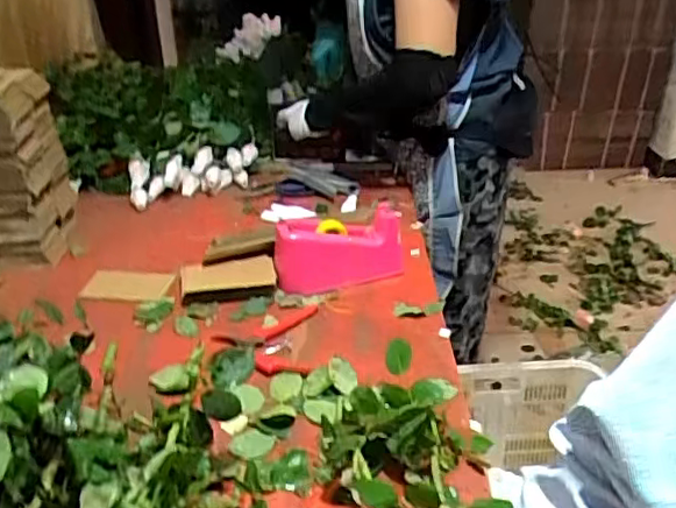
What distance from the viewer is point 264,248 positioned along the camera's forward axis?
44.45 inches

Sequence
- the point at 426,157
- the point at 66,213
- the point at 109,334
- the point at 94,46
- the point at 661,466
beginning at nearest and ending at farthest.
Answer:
1. the point at 661,466
2. the point at 109,334
3. the point at 66,213
4. the point at 426,157
5. the point at 94,46

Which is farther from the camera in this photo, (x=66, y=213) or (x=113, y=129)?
(x=113, y=129)

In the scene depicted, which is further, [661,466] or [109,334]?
[109,334]

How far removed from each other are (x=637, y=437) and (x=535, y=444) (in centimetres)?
159.0

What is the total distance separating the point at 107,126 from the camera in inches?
62.16

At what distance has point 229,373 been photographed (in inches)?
27.65

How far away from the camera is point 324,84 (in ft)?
5.524

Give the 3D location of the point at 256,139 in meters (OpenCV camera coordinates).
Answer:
(-0.186, -0.262, 1.556)

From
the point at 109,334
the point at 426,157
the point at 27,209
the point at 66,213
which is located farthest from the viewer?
the point at 426,157

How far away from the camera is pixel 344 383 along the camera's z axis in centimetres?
87.5

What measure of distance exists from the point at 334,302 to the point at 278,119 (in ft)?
1.934

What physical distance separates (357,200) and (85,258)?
53.8cm

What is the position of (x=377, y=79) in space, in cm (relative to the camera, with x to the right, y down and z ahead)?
(7.8, -34.8, 137.9)

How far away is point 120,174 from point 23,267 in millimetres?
372

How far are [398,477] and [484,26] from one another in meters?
0.900

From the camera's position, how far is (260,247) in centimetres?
112.6

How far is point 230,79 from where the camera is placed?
5.602 feet

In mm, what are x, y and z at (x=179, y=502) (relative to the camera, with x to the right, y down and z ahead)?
(-158, 248, 677)

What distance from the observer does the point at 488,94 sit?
59.86 inches

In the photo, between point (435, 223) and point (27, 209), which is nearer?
point (27, 209)

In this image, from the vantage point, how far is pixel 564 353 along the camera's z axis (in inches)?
94.41

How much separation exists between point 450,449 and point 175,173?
2.797 ft
